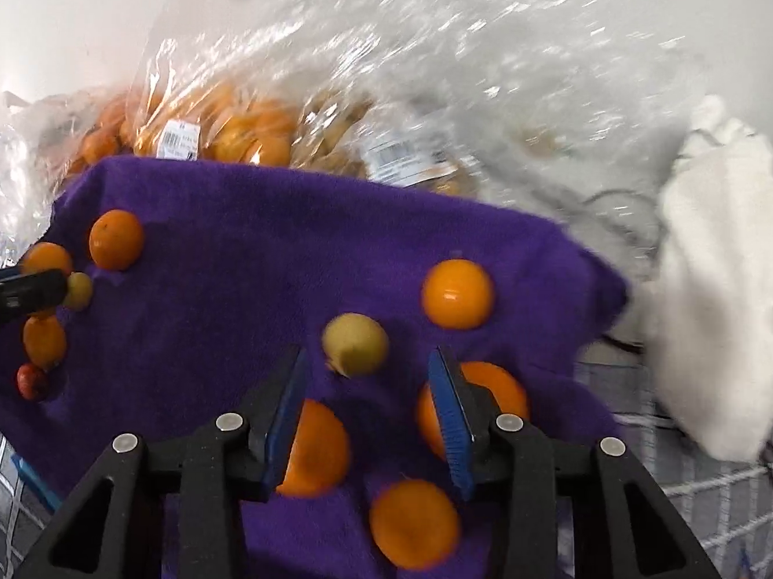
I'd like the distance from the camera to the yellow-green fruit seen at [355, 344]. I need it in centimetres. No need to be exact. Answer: about 15 cm
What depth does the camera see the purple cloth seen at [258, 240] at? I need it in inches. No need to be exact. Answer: about 8 in
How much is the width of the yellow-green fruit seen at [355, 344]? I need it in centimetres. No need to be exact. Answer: about 3 cm
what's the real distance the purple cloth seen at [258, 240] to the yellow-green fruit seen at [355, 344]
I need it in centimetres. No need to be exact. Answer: about 10 cm
